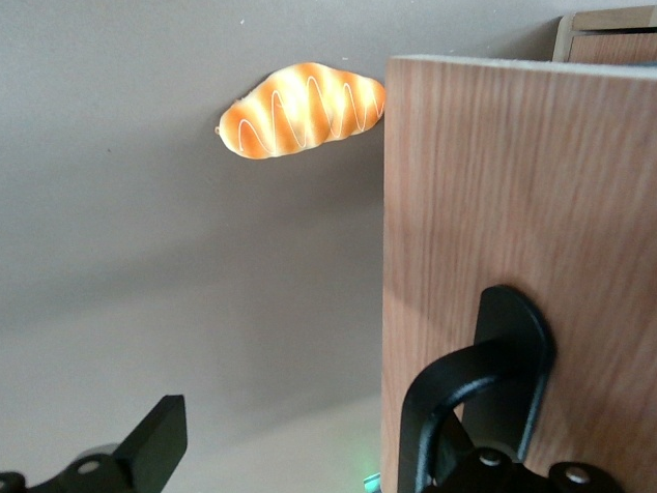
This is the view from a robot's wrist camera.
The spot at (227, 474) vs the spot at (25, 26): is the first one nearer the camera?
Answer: no
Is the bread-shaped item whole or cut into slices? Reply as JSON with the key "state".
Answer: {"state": "whole"}
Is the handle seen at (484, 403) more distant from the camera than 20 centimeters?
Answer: no
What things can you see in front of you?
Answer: I can see a bread-shaped item, a wooden panel, a curved black handle, part of another wooden piece, a bit of something teal, and black gripper parts.
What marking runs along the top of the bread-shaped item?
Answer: A thin white zigzag line runs along it, like drizzled icing.
